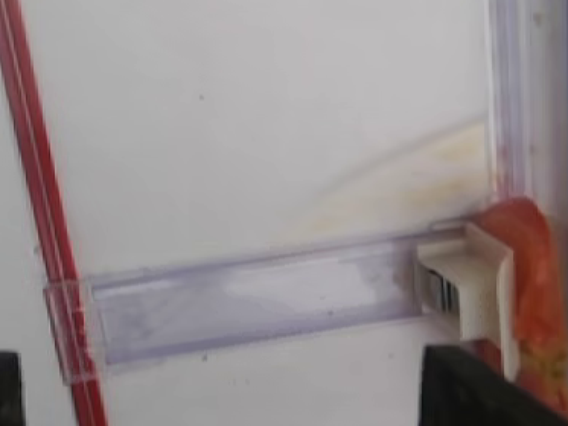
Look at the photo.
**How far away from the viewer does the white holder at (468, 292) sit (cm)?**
23.7 cm.

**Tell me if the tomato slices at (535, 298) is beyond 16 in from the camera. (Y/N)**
N.

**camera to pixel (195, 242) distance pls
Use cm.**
26.8 cm.

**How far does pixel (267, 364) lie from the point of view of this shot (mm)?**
283 mm.

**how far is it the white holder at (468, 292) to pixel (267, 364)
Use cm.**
8.5 cm.

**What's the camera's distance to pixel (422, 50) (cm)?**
26.2 cm.

